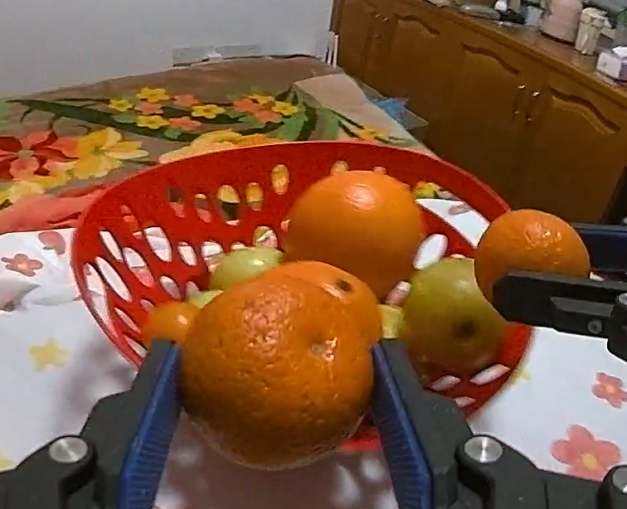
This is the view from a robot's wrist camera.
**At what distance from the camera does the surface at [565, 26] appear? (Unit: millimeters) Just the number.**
1472

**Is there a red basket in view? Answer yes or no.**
Yes

